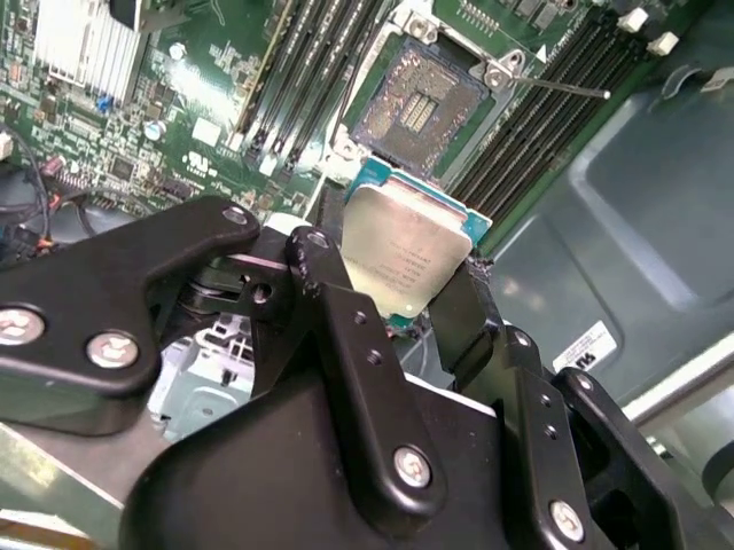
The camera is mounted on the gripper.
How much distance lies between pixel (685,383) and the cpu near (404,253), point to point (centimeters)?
10.0 cm
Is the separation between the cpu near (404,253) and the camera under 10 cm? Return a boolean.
false
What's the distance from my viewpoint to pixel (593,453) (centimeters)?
10.0 cm
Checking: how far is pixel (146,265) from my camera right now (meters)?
0.076 m
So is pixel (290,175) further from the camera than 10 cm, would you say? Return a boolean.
true
